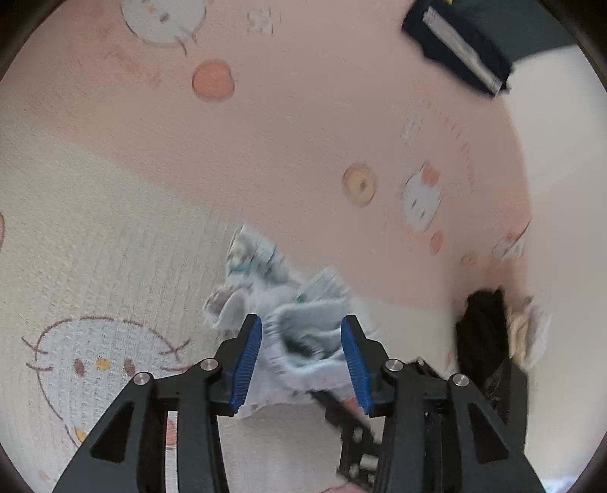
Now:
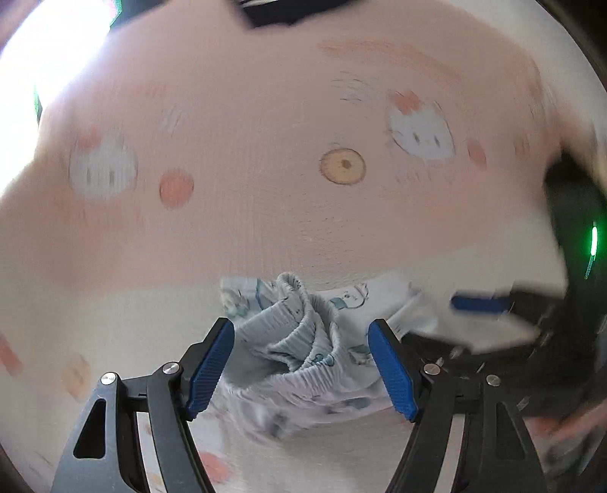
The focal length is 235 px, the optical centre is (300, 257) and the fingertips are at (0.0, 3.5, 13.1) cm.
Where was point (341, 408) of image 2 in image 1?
[301, 394]
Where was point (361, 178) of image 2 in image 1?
[365, 204]
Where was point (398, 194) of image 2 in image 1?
[377, 233]
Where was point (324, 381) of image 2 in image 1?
[330, 375]
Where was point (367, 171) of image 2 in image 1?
[371, 202]
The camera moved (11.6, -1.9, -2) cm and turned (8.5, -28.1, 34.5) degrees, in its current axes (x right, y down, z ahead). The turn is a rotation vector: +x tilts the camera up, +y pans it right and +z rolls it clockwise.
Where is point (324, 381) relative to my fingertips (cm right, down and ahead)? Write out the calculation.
In image 1: (330, 375)
Lens distortion: large, but it mostly cancels out here
Without the rotation = (330, 375) rotated by (-8.5, 28.1, -34.5) degrees = (583, 370)
Parallax in x = 583 - 324 = 259 px
Pixels from centre = 583 - 300 = 283 px
Depth = (focal length * move right - pixels from centre * move ahead) / parallax = (235 * 11.6 - 283 * (-2)) / 259 = (2726 - (-566)) / 259 = 3292 / 259 = 12.7 cm
Right of the camera ~ 1.5 cm
Down from the camera ~ 7.4 cm
From the fingertips = (right, down, depth) - fingertips = (1.5, 7.4, 12.7) - (0.0, 3.5, 13.1) = (1.5, 3.9, -0.4) cm
Between the fingers? no
